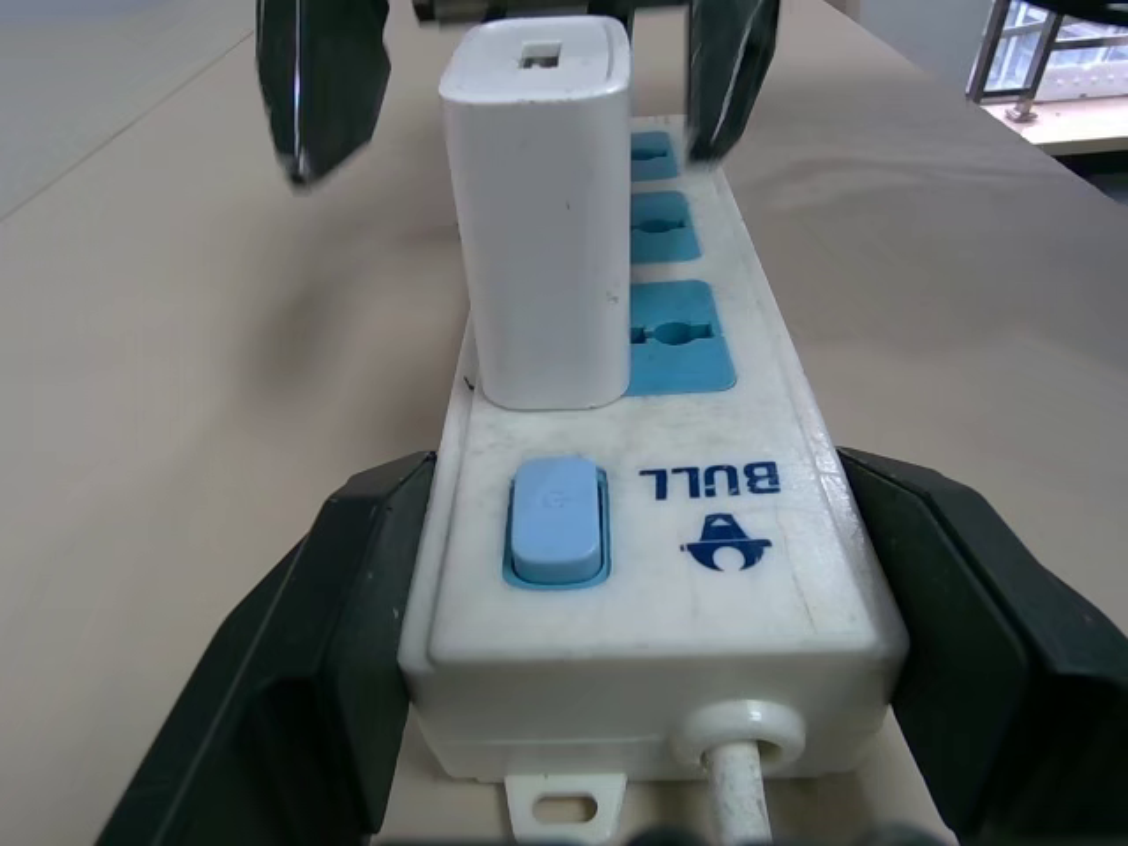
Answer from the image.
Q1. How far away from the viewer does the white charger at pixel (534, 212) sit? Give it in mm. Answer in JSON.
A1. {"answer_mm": 86}

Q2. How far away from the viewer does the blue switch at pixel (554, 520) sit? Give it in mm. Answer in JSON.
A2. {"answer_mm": 84}

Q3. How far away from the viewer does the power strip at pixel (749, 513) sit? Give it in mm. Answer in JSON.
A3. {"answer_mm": 88}

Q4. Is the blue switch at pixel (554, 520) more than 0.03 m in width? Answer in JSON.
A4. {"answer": false}

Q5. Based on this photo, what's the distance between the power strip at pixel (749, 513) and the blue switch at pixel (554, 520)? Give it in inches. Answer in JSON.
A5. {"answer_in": 1.0}

